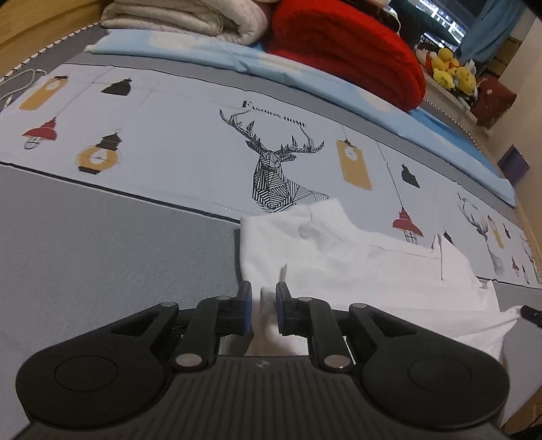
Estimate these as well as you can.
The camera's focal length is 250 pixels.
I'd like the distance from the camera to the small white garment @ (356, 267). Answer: Approximately 0.276m.
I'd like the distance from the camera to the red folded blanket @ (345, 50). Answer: Approximately 0.594m.
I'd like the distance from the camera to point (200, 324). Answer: Approximately 0.081m.
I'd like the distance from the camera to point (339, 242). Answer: Approximately 0.280m.
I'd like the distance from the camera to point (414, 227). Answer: Approximately 0.393m.
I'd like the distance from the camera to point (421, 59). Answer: Approximately 1.302m.
